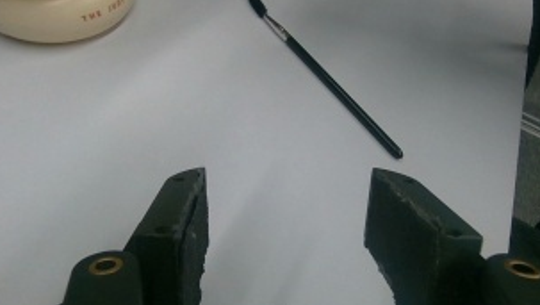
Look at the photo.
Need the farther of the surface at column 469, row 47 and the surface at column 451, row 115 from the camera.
The surface at column 469, row 47.
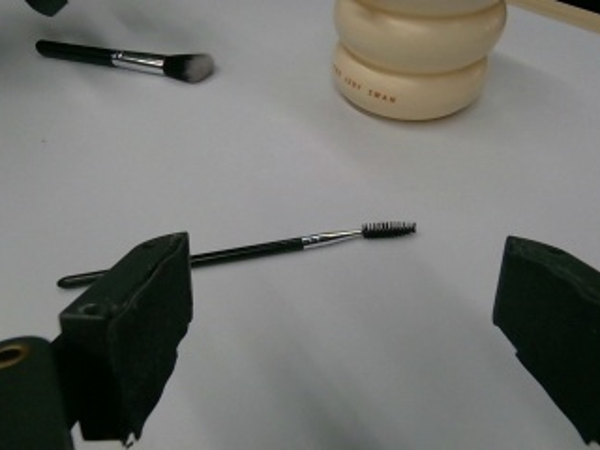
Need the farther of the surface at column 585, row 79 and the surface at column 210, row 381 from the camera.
The surface at column 585, row 79.
